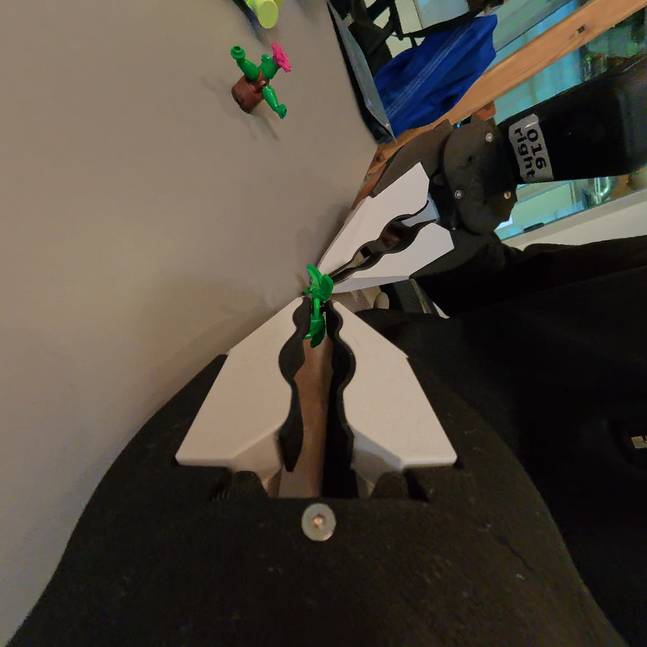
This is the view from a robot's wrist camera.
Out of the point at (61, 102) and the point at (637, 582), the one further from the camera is the point at (637, 582).
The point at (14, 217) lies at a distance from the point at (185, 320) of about 0.054 m.
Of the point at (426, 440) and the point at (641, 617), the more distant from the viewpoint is the point at (641, 617).
